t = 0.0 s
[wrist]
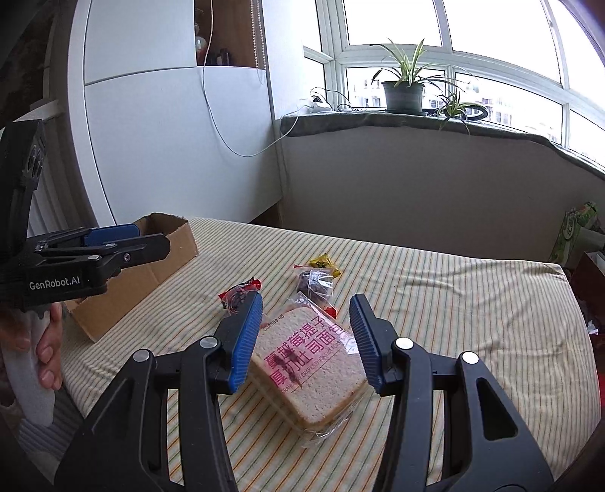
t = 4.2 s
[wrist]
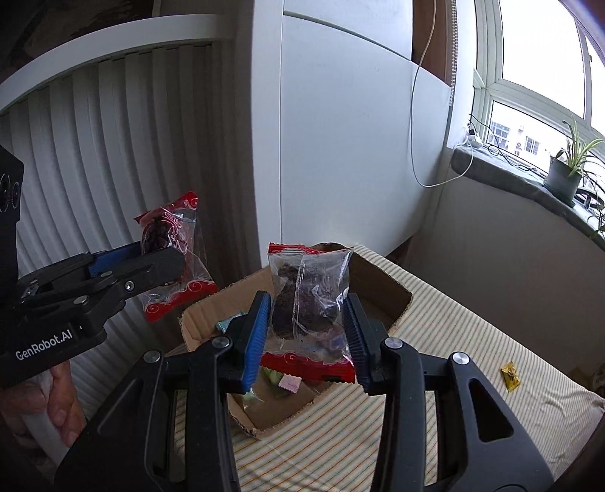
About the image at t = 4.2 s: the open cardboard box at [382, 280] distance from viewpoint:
31 centimetres
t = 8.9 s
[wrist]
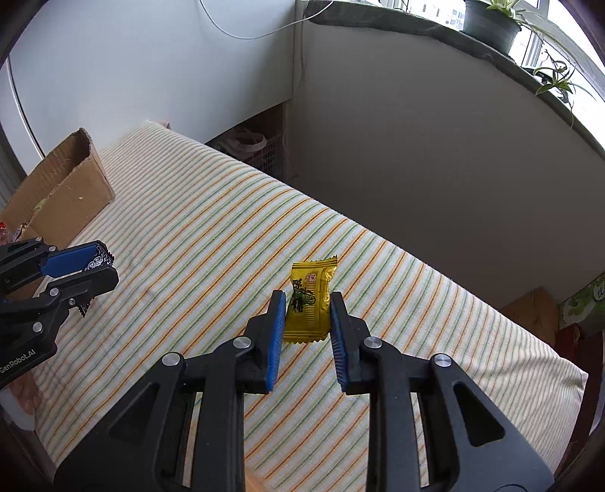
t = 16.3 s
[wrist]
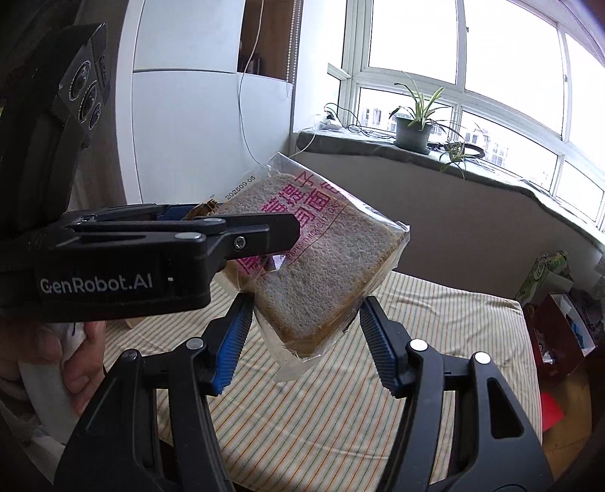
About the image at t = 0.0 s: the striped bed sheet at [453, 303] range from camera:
23 centimetres
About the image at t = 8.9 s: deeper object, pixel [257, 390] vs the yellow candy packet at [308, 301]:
the yellow candy packet at [308, 301]
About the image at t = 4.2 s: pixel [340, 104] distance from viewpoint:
28 centimetres
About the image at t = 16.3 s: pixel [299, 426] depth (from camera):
19 centimetres
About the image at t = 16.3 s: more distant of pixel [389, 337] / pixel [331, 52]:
pixel [331, 52]
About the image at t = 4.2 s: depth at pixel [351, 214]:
42 centimetres
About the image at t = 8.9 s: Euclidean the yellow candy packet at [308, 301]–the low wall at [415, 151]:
51 centimetres
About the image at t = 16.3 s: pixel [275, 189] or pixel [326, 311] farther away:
pixel [275, 189]
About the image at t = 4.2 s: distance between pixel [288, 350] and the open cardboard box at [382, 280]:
24 centimetres
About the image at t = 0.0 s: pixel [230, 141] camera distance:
61 centimetres
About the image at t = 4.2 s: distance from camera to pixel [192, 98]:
25 centimetres
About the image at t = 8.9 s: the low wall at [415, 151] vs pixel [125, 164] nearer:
pixel [125, 164]
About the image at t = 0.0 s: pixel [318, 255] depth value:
34 centimetres
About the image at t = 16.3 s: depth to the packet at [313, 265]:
11 centimetres
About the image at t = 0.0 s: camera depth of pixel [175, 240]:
32 centimetres
